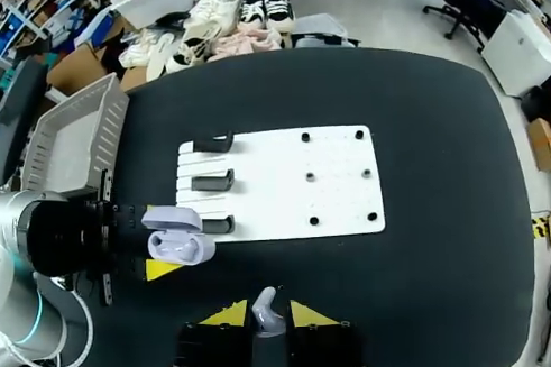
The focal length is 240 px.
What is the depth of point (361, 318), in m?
0.291
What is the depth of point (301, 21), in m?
1.260
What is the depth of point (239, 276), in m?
0.322
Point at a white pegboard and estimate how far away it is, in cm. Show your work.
Position in the image: (273, 201)
Edge pixels: (275, 130), (282, 238)
Size in the image = √((282 − 275)² + (238 − 130)²) = 108 px
True size ≈ 15.8 cm
Distance = focal length × true size / size in the image = 240 × 15.8 / 108 = 35.1 cm
